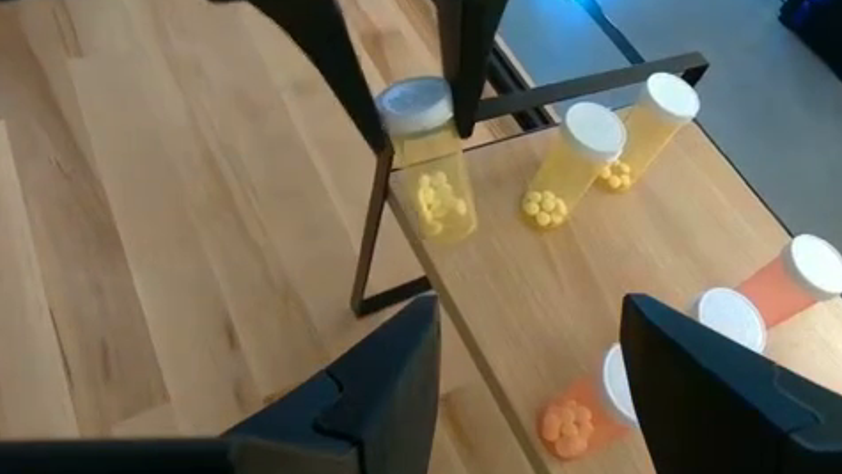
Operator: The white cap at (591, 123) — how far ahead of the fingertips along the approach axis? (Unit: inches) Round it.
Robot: 5 inches
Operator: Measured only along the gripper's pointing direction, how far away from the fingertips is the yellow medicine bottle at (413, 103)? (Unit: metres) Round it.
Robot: 0.09 metres
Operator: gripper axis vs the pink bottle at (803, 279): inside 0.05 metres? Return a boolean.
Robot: false
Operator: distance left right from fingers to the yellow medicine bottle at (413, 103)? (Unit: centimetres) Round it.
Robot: 3 centimetres to the left
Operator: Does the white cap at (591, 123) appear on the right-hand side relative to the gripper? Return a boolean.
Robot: true
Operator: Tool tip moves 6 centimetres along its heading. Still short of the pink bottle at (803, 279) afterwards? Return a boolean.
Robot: true
